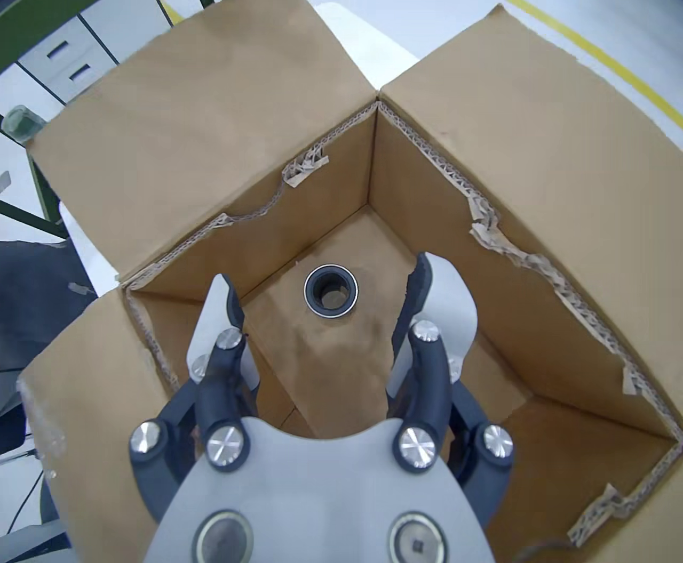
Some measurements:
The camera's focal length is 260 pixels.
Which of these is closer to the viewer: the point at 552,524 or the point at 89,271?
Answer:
the point at 552,524
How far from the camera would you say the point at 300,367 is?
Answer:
289 mm
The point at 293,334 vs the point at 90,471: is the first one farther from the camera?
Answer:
yes
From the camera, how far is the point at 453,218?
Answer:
188 mm
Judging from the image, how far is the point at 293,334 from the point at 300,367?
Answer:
38 mm
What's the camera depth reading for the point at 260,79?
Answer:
166 mm
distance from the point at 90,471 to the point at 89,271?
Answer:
313 mm
